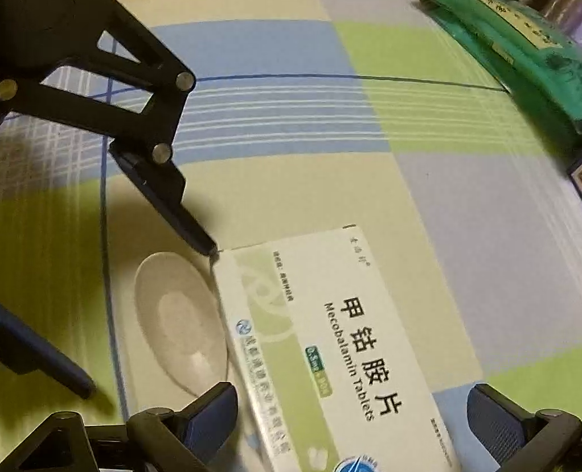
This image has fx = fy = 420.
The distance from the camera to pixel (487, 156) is 26.0 centimeters.
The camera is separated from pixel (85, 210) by 19.8 centimeters.
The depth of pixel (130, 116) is 13.0 centimeters.
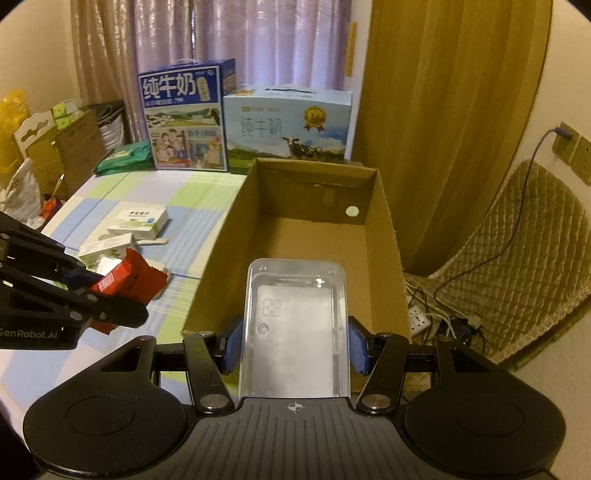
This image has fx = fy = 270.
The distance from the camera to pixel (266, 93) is 51.7 centimeters.
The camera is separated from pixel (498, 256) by 59.1 centimeters.
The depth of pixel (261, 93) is 52.0 centimeters.
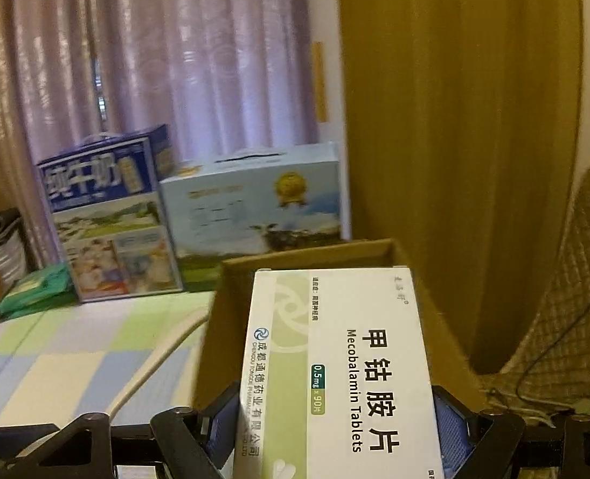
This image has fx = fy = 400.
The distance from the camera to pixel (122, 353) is 54.6 centimeters.
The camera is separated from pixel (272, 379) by 12.7 centimeters.
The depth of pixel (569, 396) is 62.1 centimeters.
